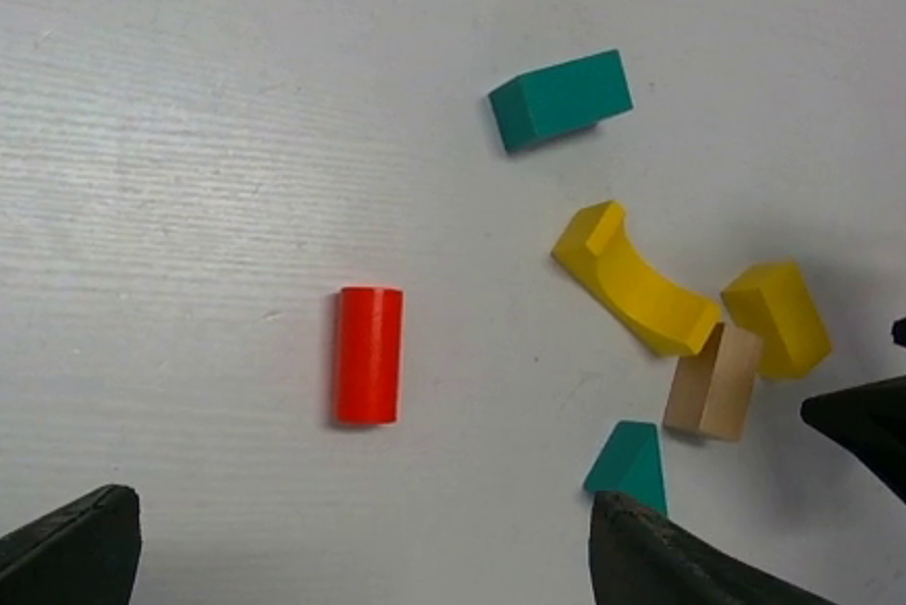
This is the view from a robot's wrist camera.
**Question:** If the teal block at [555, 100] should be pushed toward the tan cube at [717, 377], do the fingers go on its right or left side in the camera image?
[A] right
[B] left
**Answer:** B

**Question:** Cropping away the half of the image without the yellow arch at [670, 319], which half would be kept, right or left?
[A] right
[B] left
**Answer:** A

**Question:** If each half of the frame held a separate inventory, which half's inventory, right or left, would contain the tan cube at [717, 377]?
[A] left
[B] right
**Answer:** B

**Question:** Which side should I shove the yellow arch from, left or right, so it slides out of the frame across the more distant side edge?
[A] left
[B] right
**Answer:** B

